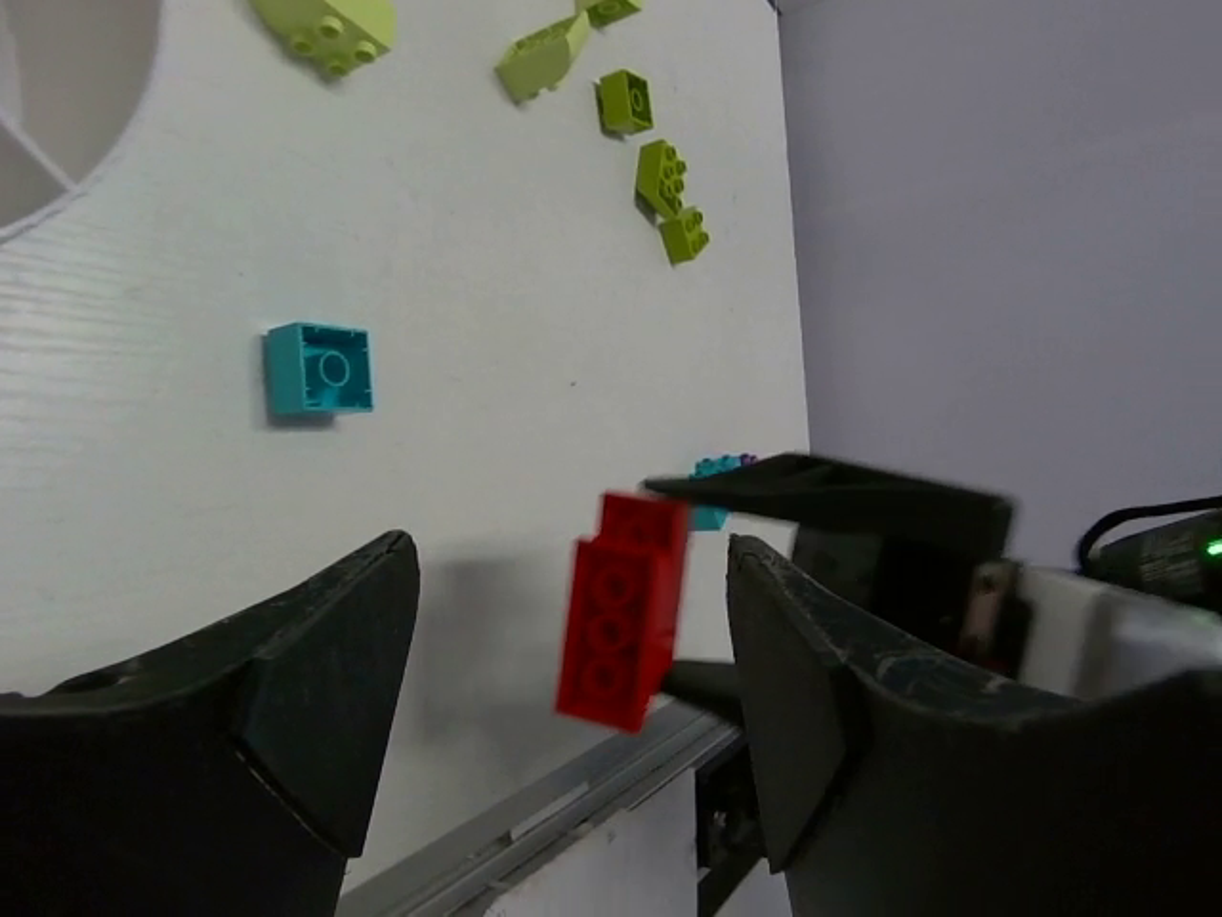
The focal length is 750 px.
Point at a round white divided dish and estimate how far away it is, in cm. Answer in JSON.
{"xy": [79, 58], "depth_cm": 17.1}
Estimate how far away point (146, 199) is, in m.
0.244
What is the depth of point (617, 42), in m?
0.515
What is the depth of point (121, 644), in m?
0.231
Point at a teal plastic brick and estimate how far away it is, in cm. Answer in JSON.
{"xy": [316, 363], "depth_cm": 27.4}
